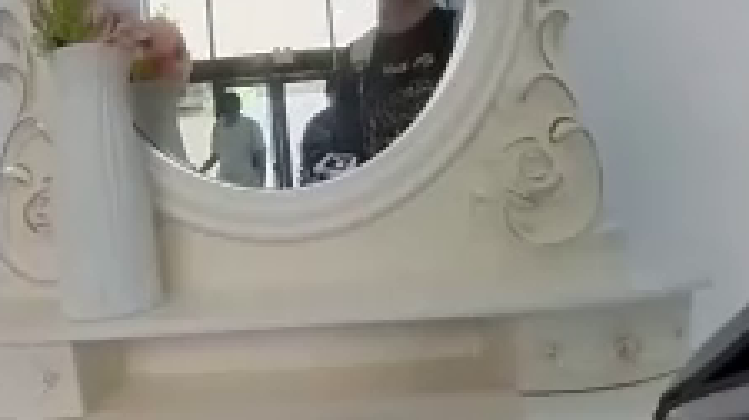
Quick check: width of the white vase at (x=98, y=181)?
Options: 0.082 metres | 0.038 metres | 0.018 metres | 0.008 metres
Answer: 0.082 metres
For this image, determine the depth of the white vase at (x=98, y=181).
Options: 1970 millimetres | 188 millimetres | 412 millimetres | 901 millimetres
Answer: 412 millimetres
